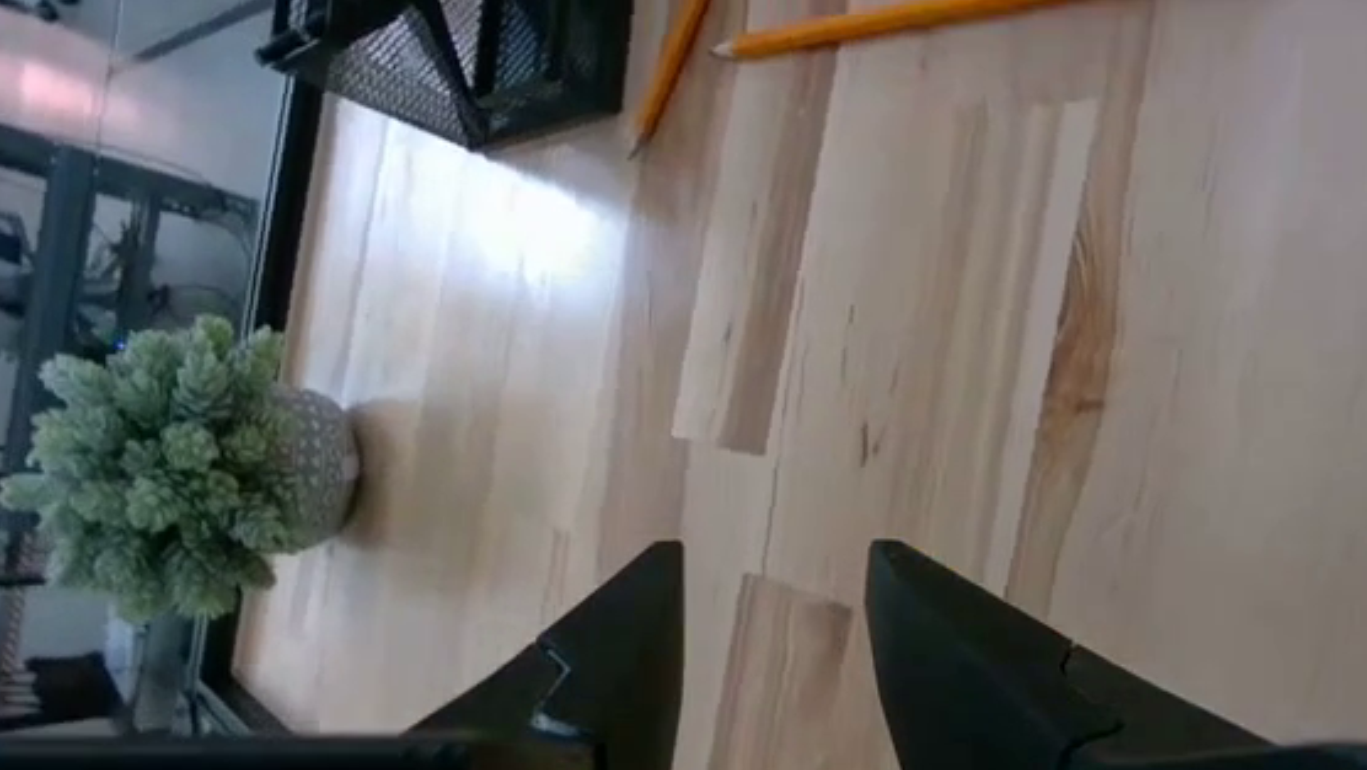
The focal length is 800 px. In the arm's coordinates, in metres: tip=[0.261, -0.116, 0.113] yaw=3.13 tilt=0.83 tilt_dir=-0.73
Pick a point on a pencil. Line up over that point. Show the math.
Pencil: at (797, 35)
Spot straight below the gripper: (1063, 577)
Error right in the image: about -0.071 m
Error up in the image: about 0.180 m
Image right, in the arm's axes = (cos(yaw), sin(yaw)) = (cos(3.13), sin(3.13)) = (-1.000, 0.012)
Image up, in the arm's axes = (-sin(yaw), cos(yaw)) = (-0.012, -1.000)
Move = error right * image right + error up * image up = -0.071 * (-1.000, 0.012) + 0.180 * (-0.012, -1.000) = (0.069, -0.181) m
New position = tip + move = (0.261, -0.116) + (0.069, -0.181) = (0.330, -0.297) m
Length of the move = sqrt(0.069^2 + (-0.181)^2) = 0.194 m
Lined up already (within 0.02 m)? 0.194 >= 0.02, so no
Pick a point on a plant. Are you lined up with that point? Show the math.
Plant: at (158, 490)
Spot straight below the gripper: (1063, 577)
Error right in the image: about -0.342 m
Error up in the image: about 0.036 m
Image right, in the arm's axes = (cos(yaw), sin(yaw)) = (cos(3.13), sin(3.13)) = (-1.000, 0.012)
Image up, in the arm's axes = (-sin(yaw), cos(yaw)) = (-0.012, -1.000)
Move = error right * image right + error up * image up = -0.342 * (-1.000, 0.012) + 0.036 * (-0.012, -1.000) = (0.342, -0.040) m
New position = tip + move = (0.261, -0.116) + (0.342, -0.040) = (0.603, -0.156) m
Length of the move = sqrt(0.342^2 + (-0.040)^2) = 0.344 m
Lined up (within 0.02 m)? 0.344 >= 0.02, so no
